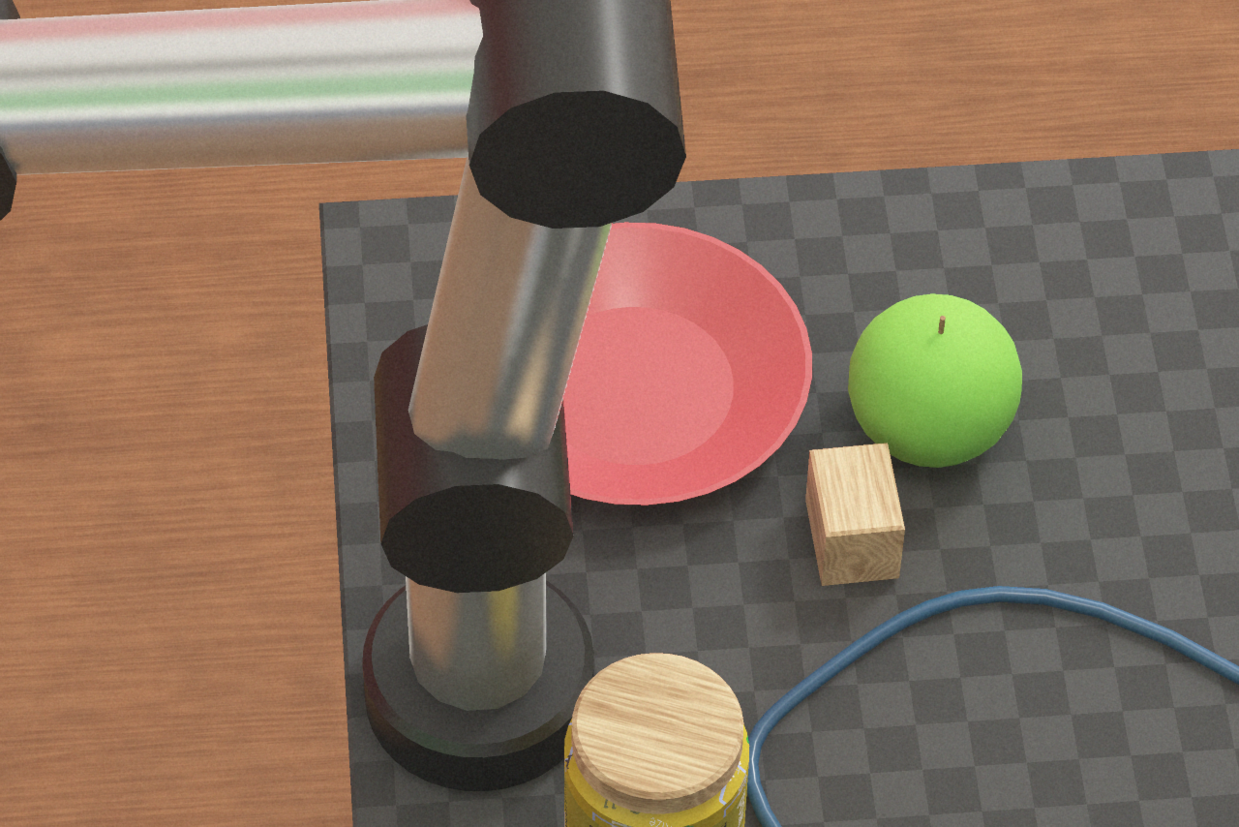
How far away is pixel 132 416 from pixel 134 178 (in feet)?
0.721

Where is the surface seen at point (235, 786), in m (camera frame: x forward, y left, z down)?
(2.761, 0.257, 0.250)

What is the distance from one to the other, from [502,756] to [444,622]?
7.4 centimetres

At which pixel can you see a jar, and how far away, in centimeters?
(656,748), 161.5 centimeters

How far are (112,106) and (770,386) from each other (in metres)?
0.464

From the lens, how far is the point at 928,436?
1.789m

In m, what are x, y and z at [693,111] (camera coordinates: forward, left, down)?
(3.115, -0.056, -0.228)

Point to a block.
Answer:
[855, 514]

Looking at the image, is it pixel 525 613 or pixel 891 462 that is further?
pixel 891 462

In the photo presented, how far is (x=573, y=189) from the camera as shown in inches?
56.09

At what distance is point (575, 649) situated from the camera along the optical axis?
5.683 ft

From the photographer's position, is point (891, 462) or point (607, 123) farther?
point (891, 462)

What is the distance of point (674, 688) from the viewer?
1631 mm

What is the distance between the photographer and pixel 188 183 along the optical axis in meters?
3.068

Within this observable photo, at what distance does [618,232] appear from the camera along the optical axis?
6.175ft

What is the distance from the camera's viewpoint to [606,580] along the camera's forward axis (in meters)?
1.795

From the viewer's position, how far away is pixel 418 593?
1.664 meters

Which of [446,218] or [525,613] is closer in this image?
[525,613]

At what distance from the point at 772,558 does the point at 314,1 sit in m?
1.457
